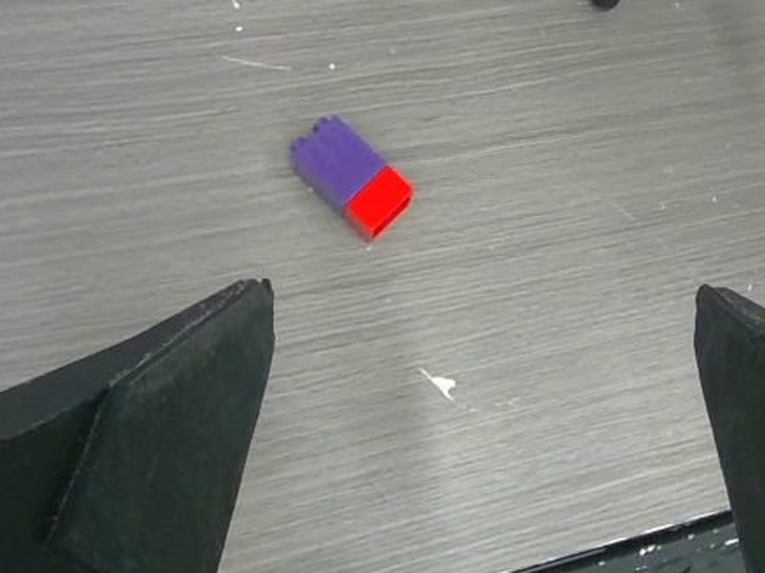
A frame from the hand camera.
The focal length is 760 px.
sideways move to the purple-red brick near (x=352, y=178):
2.8 inches to the left
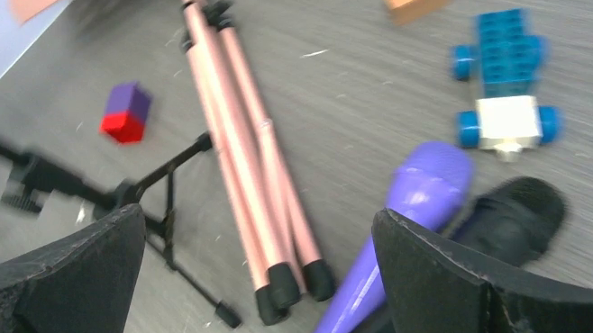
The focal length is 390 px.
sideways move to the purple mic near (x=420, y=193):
4.1 inches to the right
